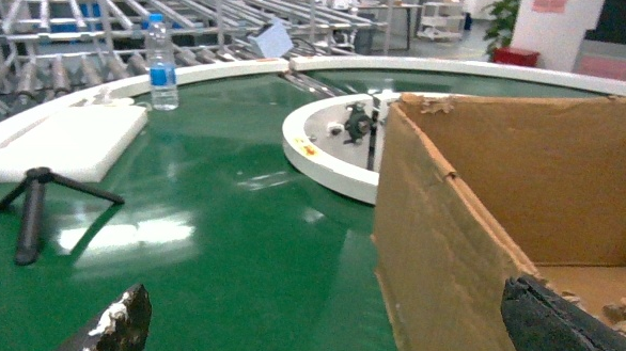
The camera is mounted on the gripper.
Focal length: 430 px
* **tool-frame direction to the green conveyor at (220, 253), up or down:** Down.
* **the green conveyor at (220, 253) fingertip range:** 17.5 inches.
